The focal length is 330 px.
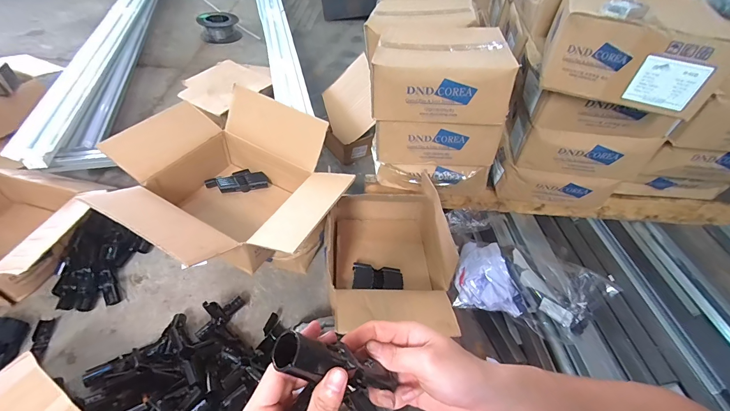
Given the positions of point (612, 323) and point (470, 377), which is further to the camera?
point (612, 323)

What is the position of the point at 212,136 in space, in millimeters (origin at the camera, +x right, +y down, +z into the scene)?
(-423, -192, 914)

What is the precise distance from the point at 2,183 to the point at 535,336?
158.5cm

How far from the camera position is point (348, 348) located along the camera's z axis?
302 millimetres

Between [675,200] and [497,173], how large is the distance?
1.940 feet

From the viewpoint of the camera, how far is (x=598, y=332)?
2.703 ft

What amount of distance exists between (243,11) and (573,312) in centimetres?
252.3

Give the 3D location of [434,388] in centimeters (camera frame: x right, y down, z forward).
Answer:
(6.1, 16.1, 28.9)

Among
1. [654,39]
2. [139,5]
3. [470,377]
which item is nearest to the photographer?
[470,377]

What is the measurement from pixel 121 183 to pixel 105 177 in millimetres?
88

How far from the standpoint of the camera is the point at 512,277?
2.731ft

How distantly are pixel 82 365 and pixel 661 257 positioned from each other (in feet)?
5.149

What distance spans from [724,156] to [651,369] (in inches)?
22.20

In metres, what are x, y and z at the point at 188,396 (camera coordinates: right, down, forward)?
(-0.359, 0.388, 0.669)

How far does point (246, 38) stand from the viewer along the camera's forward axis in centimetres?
205.0

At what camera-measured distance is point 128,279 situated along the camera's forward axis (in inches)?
35.49

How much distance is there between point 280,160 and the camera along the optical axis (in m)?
0.937

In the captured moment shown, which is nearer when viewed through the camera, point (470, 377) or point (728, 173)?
point (470, 377)

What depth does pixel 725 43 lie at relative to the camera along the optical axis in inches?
21.66

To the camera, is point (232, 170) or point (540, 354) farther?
point (232, 170)

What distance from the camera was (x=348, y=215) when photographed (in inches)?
40.24

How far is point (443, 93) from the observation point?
721 millimetres

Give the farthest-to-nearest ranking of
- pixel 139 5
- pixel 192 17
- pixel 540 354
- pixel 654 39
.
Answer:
pixel 192 17 → pixel 139 5 → pixel 540 354 → pixel 654 39
